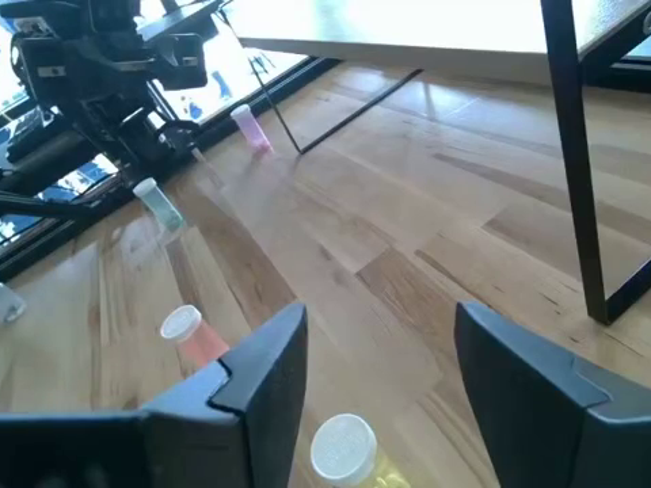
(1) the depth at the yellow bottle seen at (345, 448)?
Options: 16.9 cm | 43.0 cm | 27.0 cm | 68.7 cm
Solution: 16.9 cm
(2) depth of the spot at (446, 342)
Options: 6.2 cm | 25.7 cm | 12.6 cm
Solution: 25.7 cm
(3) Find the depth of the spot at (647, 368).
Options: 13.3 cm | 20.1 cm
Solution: 20.1 cm
